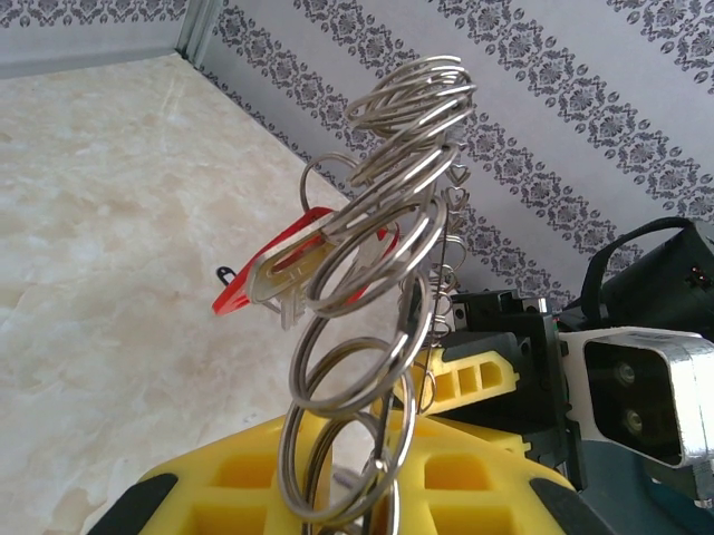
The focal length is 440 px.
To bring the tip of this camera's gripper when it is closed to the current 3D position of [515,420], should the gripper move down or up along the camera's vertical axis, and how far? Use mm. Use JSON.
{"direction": "down", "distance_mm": 38}

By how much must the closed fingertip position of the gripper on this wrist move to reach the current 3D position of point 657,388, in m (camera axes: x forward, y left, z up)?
(0.060, -0.108, -0.007)

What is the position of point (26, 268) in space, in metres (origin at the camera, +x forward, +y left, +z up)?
(0.406, 0.303, 0.003)

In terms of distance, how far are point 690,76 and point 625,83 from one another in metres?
0.07

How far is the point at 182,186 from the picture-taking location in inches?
22.77

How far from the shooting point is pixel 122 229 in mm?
488

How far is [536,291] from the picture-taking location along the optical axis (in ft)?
2.63

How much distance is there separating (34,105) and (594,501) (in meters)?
0.92

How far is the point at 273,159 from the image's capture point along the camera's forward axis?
0.73 metres

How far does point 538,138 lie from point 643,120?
138 mm

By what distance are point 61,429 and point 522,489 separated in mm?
392

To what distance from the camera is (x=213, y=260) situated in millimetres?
532

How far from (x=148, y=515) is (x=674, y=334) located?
184 mm

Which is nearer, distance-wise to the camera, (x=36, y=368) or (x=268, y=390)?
(x=36, y=368)

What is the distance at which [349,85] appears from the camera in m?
0.76

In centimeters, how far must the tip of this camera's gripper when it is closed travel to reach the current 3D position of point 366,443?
42.5

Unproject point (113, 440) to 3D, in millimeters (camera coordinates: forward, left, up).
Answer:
(359, 195, -140)

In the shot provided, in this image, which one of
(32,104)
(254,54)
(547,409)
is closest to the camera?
(547,409)

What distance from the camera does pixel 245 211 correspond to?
61.6 centimetres

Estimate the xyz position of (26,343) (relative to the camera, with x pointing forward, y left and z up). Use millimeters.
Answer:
(368, 274, -62)

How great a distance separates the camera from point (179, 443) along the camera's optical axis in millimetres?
386

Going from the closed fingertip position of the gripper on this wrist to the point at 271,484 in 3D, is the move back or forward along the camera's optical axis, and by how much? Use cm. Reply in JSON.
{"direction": "back", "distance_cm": 2.1}

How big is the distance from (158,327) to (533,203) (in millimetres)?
601

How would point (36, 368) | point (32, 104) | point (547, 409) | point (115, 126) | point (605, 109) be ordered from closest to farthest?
point (547, 409)
point (36, 368)
point (32, 104)
point (115, 126)
point (605, 109)

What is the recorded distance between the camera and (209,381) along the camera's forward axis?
0.43 metres

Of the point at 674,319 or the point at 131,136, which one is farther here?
the point at 131,136
